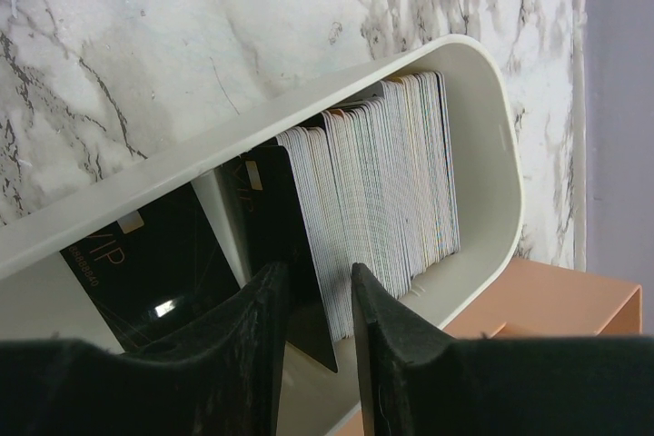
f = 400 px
> Am I, at my fingertips, closer than 9in to the white tray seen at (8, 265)? (yes/no)
yes
